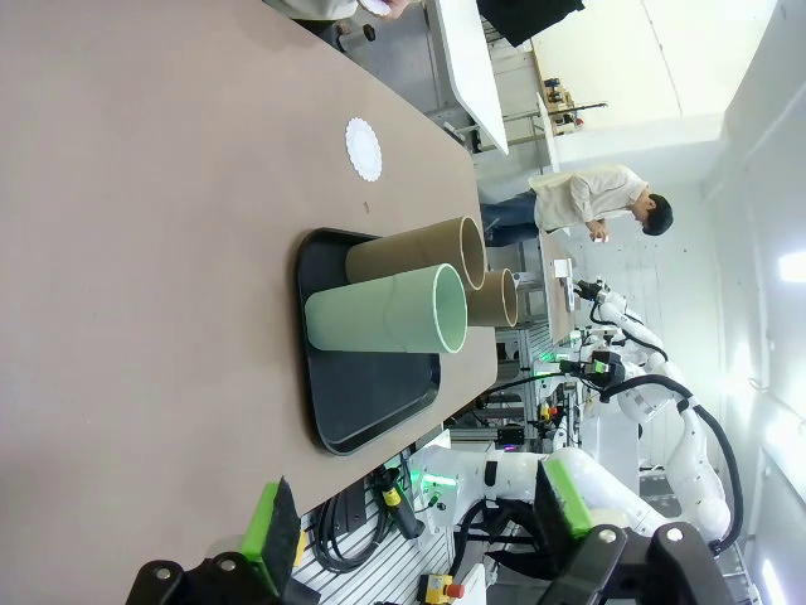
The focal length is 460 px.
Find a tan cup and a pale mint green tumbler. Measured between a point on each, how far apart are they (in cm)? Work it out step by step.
Tan cup: at (451, 242), depth ≈ 48.6 cm
Pale mint green tumbler: at (412, 311), depth ≈ 40.8 cm
Offset in the image plane ≈ 8.5 cm
Depth offset = 48.6 - 40.8 = 7.8 cm
Straight-line distance = sqrt(offset in the image plane^2 + depth offset^2) = sqrt(8.5^2 + 7.8^2) = 11.5 cm
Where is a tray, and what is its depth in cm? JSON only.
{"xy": [362, 393], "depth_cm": 57.1}
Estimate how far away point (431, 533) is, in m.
1.025
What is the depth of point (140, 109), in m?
0.309
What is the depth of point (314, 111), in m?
0.532
